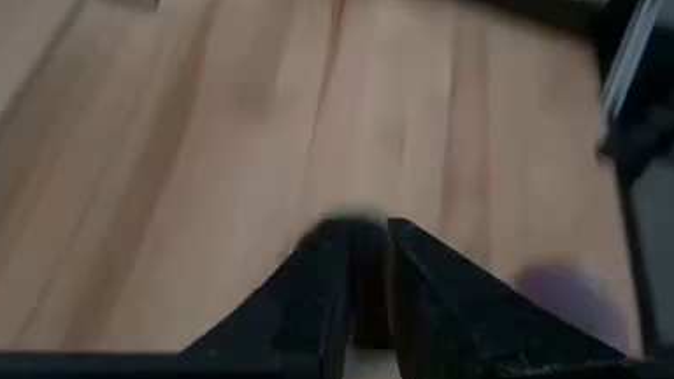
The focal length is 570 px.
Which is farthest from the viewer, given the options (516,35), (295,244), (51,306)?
(516,35)

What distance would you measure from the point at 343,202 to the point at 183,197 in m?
0.140

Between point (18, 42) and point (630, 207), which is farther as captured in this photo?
point (630, 207)

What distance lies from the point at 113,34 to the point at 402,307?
0.523m

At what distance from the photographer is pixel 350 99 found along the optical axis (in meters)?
0.577

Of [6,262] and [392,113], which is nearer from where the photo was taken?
[6,262]

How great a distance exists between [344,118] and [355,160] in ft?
0.159

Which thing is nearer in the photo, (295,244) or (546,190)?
(295,244)

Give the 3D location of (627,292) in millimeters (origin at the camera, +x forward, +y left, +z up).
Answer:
(554, -276, -97)

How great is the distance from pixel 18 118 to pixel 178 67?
0.146m

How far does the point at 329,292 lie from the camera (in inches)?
2.98

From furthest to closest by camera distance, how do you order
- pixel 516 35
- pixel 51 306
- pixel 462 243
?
pixel 516 35 > pixel 462 243 > pixel 51 306

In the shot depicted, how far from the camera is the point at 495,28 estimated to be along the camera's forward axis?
698 millimetres

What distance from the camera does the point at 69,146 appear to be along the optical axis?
465mm

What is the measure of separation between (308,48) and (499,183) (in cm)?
24.2

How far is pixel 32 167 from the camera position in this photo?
0.447 m

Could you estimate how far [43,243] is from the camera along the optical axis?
42.1cm

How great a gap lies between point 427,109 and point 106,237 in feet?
1.116

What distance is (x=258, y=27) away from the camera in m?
0.590

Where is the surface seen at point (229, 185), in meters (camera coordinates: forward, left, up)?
(0.490, 0.093, 0.004)

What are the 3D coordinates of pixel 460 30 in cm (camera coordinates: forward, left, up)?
(68.0, -15.0, 19.2)

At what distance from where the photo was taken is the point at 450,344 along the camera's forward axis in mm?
71

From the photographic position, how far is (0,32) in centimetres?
33.0
